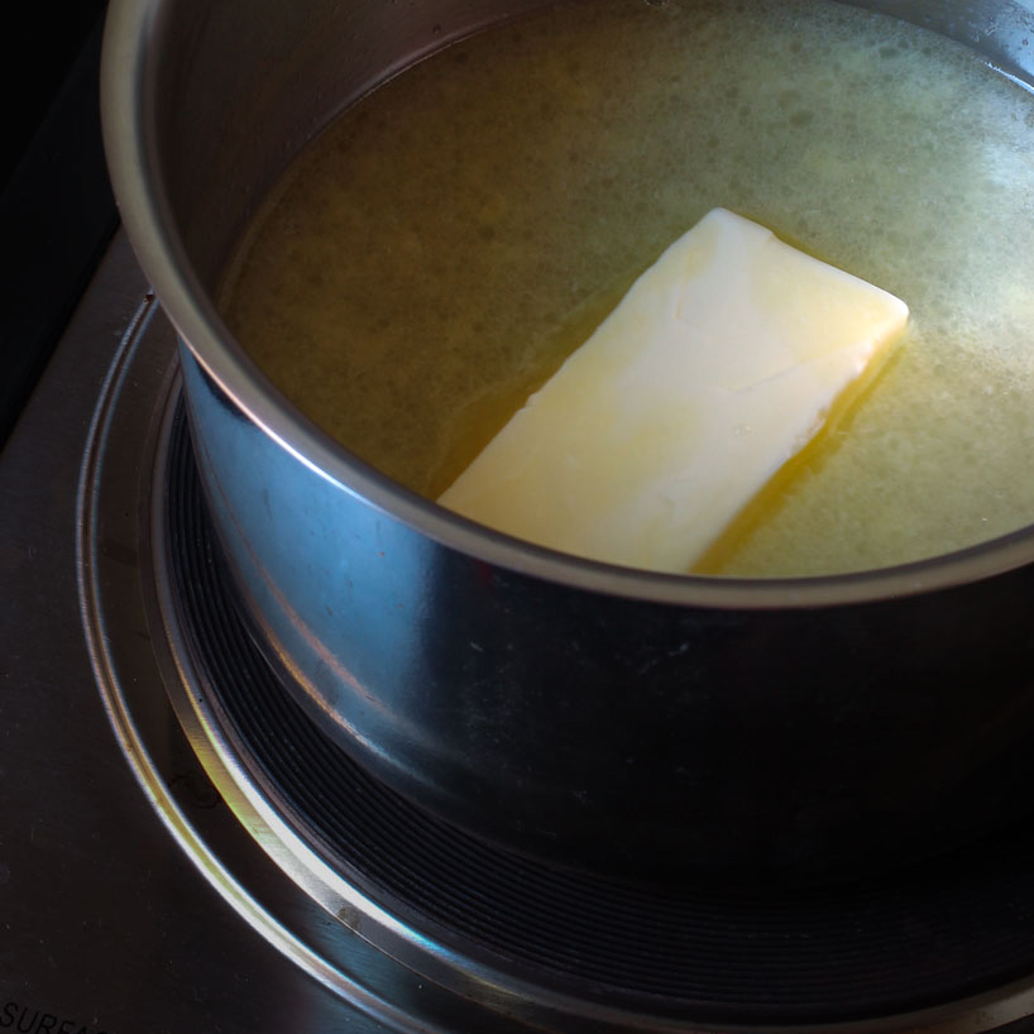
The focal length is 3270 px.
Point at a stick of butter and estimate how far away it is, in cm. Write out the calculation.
Location: (683, 400)
Endpoints: (506, 532), (851, 277)
Apparent span = √((851 - 506)² + (532 - 277)²) = 429 px
Real span ≈ 7.3 cm
Distance = focal length · real span / apparent span = 3270 · 7.3 / 429 = 55.6 cm
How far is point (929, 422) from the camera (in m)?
0.575
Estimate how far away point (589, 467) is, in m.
0.546
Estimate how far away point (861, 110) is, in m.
0.622
